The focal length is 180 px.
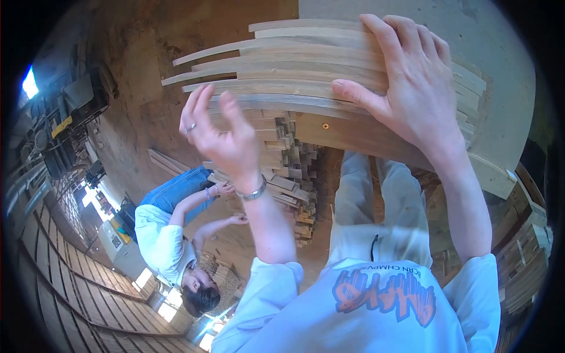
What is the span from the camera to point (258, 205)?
0.910ft

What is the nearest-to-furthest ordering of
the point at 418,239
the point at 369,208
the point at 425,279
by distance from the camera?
the point at 425,279 < the point at 418,239 < the point at 369,208

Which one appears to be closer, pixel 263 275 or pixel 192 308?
pixel 263 275

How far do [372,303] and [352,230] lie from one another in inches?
13.78

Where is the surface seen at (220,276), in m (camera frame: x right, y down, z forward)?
(-1.196, 1.760, 3.029)

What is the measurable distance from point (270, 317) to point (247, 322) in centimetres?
3.4

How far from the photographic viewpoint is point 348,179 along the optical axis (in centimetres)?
70.3

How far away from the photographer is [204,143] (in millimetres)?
201

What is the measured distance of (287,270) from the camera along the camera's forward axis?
11.26 inches

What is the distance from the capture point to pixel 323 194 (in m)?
1.35

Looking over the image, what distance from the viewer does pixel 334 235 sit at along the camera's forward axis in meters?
0.55

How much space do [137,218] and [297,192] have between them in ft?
2.77

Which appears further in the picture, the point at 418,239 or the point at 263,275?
the point at 418,239

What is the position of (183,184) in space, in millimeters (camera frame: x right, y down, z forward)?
(-591, -4, 968)

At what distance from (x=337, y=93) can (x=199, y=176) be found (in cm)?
104.7

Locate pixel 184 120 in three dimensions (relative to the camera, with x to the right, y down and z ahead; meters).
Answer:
(-0.127, -0.084, 0.201)

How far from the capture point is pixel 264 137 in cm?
70.1

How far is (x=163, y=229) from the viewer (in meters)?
0.68

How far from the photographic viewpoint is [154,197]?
0.82m

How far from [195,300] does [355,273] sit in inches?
28.89

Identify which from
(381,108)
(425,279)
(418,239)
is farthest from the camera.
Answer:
(418,239)

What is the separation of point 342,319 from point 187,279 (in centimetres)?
77.2
